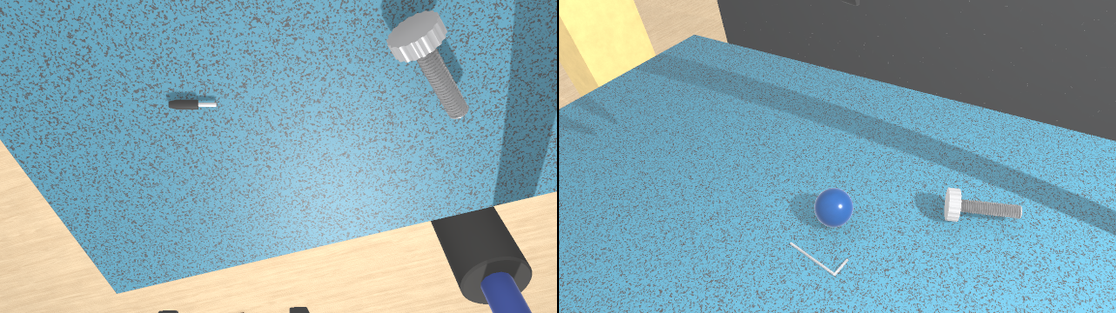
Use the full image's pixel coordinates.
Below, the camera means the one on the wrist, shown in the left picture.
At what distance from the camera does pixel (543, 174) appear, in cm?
53.8 centimetres
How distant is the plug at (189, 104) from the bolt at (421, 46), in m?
0.218 metres
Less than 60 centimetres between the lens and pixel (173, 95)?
yes
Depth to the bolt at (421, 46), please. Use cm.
39.5 centimetres
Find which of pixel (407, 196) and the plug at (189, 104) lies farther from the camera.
pixel (407, 196)
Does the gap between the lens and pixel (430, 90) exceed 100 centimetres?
no
